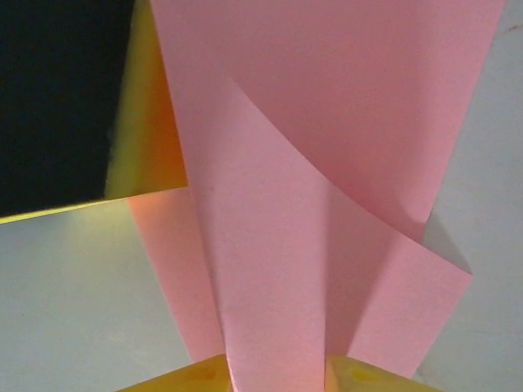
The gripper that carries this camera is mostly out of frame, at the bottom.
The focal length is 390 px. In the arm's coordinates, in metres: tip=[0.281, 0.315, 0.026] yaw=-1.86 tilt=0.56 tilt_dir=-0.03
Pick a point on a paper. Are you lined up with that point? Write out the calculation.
Paper: pixel (341, 116)
Going straight down, the gripper lands at: (285, 373)
Gap right in the picture ~ 0.014 m
Gap up in the picture ~ 0.068 m
Picture right, in the arm's axes = (cos(yaw), sin(yaw)) = (cos(-1.86), sin(-1.86)) = (-0.285, -0.958)
Picture up, in the arm's axes = (-sin(yaw), cos(yaw)) = (0.958, -0.285)
Move = gap right * picture right + gap up * picture up = 0.014 * (-0.285, -0.958) + 0.068 * (0.958, -0.285) = (0.061, -0.033) m
New position = tip + move = (0.281, 0.315) + (0.061, -0.033) = (0.342, 0.282) m
Distance to move = sqrt(0.061**2 + (-0.033)**2) = 0.069 m
Lined up (within 0.02 m)? 0.069 >= 0.02, so no
